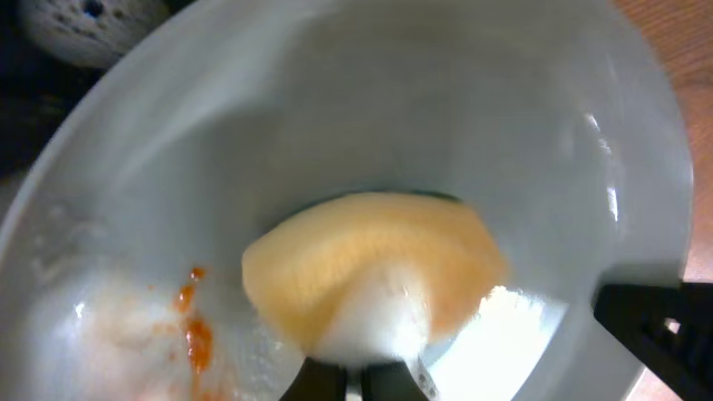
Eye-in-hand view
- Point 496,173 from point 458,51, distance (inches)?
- 1.8 inches
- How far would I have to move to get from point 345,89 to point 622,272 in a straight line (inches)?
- 5.2 inches
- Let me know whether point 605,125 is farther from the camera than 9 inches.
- No
